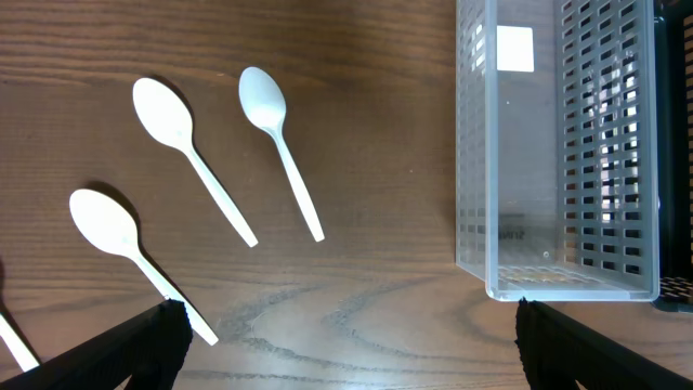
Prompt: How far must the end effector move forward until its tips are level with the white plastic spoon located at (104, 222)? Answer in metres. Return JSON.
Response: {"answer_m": 0.178}

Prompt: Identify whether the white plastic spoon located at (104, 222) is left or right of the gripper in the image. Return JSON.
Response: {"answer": "left"}

